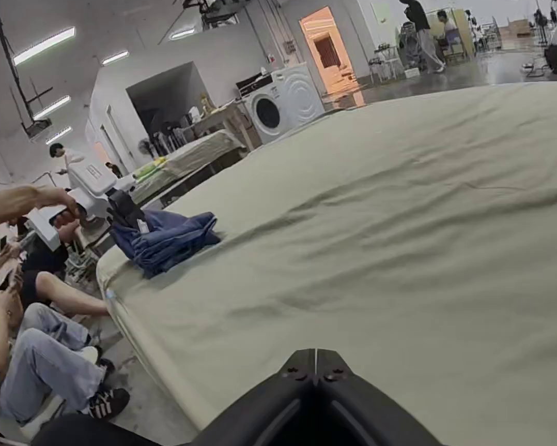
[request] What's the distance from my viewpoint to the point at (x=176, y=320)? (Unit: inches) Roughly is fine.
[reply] Around 13 inches.
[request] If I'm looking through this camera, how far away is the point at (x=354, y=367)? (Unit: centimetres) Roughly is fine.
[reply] 19 centimetres, roughly.
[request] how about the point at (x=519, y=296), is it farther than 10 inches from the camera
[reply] No
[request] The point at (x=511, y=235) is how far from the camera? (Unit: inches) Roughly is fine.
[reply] 8 inches or so.
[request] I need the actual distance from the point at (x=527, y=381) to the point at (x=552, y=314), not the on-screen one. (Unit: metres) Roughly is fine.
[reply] 0.06 metres or so.
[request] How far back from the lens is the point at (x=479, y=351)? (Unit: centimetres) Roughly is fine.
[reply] 15 centimetres, roughly.
